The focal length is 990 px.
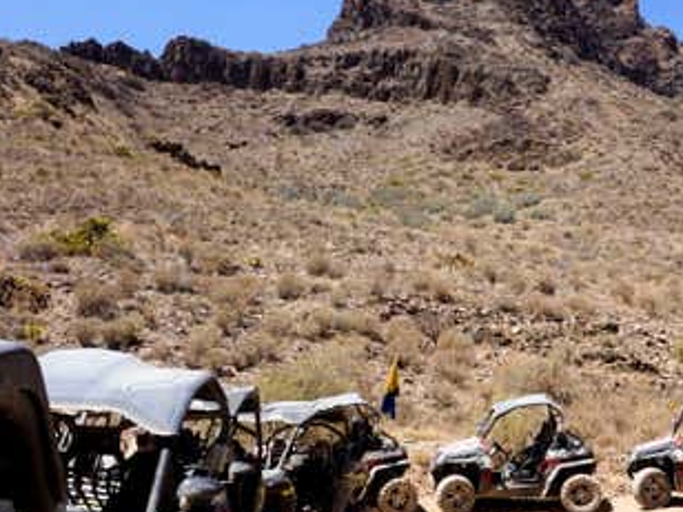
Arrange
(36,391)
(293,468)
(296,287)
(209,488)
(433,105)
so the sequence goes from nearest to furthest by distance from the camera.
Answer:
(36,391) < (209,488) < (293,468) < (296,287) < (433,105)

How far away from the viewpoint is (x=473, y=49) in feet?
246

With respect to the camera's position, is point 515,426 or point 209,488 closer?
point 209,488

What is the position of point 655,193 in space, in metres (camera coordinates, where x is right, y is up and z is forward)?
(15.54, 3.07, 48.63)

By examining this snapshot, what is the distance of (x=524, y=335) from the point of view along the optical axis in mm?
23062

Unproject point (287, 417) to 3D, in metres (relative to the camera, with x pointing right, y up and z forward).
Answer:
(-0.57, -1.71, 10.45)

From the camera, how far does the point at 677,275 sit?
103 feet

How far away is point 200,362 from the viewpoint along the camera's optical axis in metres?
19.2

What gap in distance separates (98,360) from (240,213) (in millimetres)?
27232

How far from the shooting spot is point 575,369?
2145 cm

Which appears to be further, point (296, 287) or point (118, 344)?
point (296, 287)

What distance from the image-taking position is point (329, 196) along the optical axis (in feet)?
156

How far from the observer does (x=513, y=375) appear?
19879 millimetres

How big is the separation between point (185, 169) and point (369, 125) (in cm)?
2563

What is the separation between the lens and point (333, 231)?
32.5 m

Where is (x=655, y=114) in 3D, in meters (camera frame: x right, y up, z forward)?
(21.99, 9.94, 68.82)

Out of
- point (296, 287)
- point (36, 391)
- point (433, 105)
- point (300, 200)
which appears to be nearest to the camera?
point (36, 391)

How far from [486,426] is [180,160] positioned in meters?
34.1

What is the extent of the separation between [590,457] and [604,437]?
4183 millimetres

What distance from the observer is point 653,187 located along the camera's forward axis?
164 ft

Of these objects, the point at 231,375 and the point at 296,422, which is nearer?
the point at 296,422

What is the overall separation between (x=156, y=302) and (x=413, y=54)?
5484 centimetres

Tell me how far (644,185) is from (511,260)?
21558 millimetres
